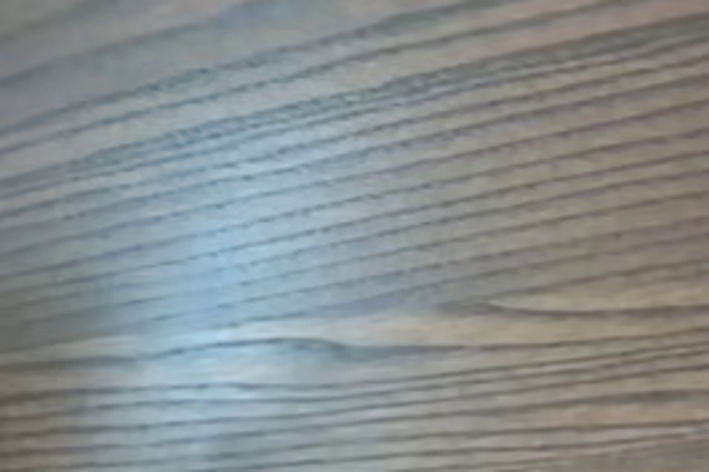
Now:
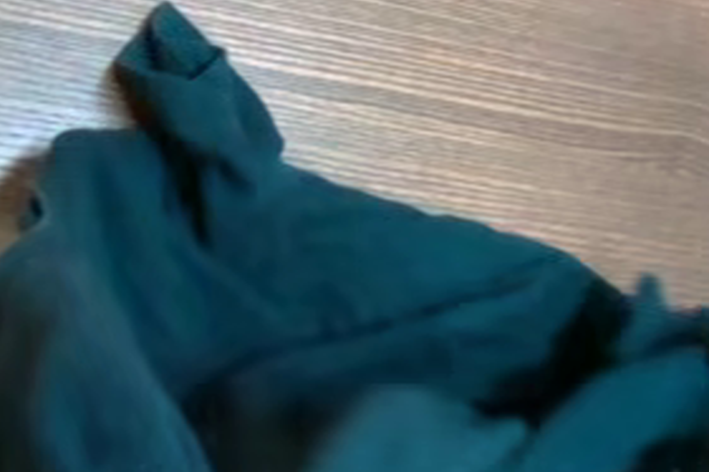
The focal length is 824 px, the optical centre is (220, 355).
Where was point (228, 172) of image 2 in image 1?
out of view
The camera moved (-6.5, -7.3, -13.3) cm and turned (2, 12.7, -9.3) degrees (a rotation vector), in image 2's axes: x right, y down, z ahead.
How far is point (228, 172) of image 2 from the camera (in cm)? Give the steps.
In image 1: out of view, so can't triangulate
Estimated depth ≈ 37.6 cm
